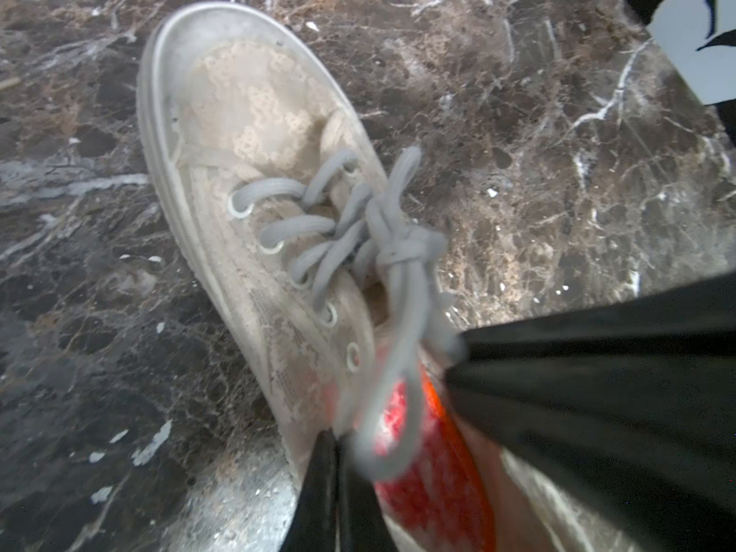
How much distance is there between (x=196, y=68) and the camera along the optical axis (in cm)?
10.7

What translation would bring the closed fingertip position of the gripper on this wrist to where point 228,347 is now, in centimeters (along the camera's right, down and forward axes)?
(-5.3, -1.7, 4.2)

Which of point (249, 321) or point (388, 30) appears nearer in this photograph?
point (249, 321)

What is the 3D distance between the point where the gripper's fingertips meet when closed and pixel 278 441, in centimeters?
5.7

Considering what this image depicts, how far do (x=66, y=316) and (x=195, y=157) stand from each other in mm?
87

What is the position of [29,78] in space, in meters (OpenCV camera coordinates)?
(-0.158, -0.087, 0.124)

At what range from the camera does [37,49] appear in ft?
0.419

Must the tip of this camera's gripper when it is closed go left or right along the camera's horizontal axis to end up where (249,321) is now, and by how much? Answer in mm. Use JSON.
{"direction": "left", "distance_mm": 26}

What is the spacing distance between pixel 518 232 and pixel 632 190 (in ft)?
0.452

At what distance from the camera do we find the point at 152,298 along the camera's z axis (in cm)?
12.9

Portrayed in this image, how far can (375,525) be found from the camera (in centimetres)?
6.3

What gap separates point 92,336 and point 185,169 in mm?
81

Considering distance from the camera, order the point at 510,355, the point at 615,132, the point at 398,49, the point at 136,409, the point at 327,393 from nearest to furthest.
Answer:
the point at 510,355 → the point at 327,393 → the point at 136,409 → the point at 398,49 → the point at 615,132

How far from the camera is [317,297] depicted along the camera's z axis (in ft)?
0.305

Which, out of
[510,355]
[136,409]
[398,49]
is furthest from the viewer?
[398,49]

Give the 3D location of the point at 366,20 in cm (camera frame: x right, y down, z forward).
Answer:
(-0.2, -16.7, 21.3)

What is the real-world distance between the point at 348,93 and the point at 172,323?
163 mm

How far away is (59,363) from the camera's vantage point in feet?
0.365

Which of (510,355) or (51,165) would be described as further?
(51,165)

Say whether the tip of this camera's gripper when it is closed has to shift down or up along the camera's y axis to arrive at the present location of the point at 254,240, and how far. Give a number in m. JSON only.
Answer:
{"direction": "up", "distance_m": 0.059}

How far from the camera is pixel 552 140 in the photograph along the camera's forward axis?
0.862 ft

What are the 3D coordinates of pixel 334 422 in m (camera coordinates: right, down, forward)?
(-0.010, 0.039, 0.090)

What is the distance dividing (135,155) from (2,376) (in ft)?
0.332

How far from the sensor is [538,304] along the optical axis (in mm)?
219

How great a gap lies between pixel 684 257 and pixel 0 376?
44.8cm

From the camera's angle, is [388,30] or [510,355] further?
[388,30]

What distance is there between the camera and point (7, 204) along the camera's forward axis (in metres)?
0.113
